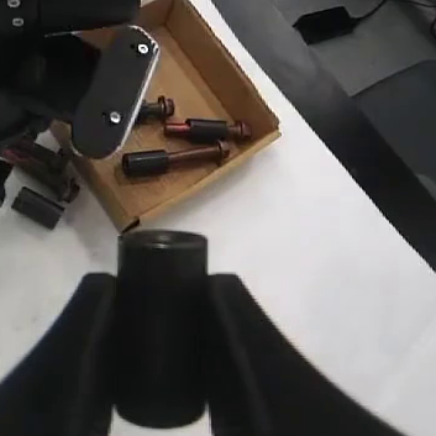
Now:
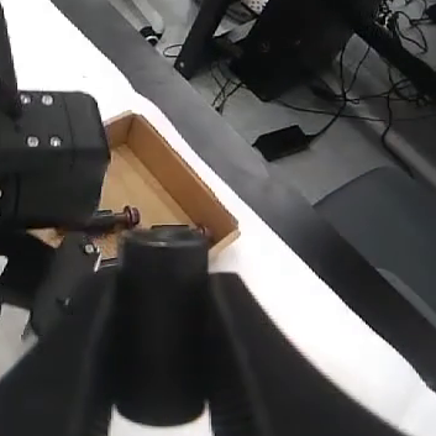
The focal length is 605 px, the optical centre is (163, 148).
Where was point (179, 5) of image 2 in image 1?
out of view
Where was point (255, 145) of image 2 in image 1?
[295, 25]
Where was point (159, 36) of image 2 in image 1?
out of view
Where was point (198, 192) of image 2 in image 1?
[239, 86]
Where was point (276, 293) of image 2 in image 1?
[310, 197]
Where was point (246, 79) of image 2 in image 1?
out of view
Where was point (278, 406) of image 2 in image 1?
on the gripper
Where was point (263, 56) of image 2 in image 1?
out of view
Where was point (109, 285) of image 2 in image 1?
on the gripper
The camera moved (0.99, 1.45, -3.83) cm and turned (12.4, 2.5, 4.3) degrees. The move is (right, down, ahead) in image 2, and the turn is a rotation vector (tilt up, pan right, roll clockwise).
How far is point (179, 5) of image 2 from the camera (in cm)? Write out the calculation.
Match in image 1: out of view, so can't triangulate
Estimated depth ≈ 195.2 cm
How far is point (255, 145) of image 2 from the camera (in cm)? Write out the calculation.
Match in image 1: (295, 25)
Lens distortion: small
Corrected for the turn = (295, 25) rotated by (-12.4, -2.5, -4.3) degrees = (261, 150)
Shift in x = 261 - 255 = 6 px, too small to triangulate
Estimated depth ≈ 166.2 cm
